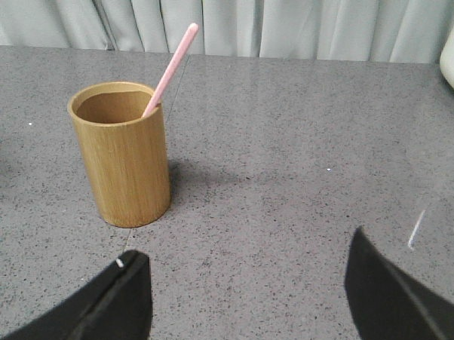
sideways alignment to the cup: left: 10.8 cm
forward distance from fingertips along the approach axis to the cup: 21.7 cm
